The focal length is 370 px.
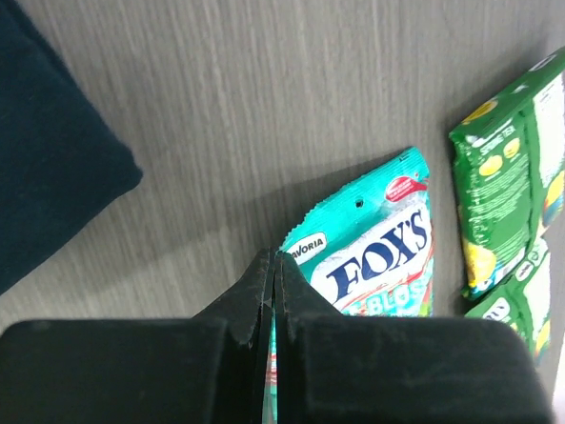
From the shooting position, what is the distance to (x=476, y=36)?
0.24 m

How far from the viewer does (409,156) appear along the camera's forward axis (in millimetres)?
211

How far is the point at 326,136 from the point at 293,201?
3.6 centimetres

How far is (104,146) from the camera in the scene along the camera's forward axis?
0.11m

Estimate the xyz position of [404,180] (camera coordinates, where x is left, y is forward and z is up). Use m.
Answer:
(-0.066, 0.203, 0.017)

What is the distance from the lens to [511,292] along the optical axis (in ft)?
1.04

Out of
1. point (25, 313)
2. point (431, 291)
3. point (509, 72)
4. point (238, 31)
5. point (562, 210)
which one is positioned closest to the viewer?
point (25, 313)

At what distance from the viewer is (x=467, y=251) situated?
276 millimetres

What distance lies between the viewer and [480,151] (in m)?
0.23

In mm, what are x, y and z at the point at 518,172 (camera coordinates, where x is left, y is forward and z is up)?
(-163, 258, 27)

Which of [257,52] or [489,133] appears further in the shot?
[489,133]

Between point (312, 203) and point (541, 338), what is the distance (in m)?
0.33

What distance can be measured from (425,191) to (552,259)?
296mm

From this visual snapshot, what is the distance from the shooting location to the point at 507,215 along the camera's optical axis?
265 mm

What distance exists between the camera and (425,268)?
0.674 ft

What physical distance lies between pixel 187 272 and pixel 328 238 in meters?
0.07

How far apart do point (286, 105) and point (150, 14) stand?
6.5 centimetres

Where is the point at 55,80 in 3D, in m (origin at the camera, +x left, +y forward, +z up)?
(0.061, 0.099, 0.035)

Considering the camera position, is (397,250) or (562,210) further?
(562,210)

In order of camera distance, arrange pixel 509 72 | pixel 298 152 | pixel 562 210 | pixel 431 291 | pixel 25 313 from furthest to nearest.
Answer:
pixel 562 210 > pixel 509 72 > pixel 431 291 > pixel 298 152 > pixel 25 313

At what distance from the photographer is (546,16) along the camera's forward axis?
11.03 inches

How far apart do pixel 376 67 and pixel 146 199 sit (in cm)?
13.5
